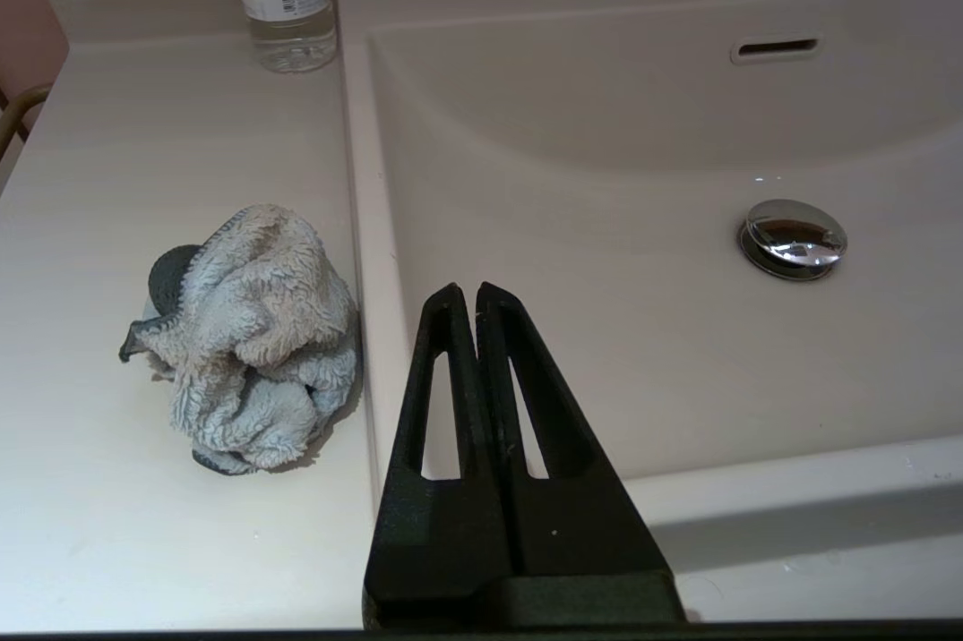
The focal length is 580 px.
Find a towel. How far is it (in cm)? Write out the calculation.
Position in the image: (248, 337)
Edge pixels: (181, 278), (334, 414)
Size in the image = √((334 - 181)² + (414 - 278)²) = 205 px
Physical size ≈ 8.1 cm
Distance from the camera = focal length · physical size / size in the image = 580 · 8.1 / 205 = 22.9 cm
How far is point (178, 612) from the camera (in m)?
0.214
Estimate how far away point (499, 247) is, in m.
0.367
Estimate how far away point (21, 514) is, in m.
0.241
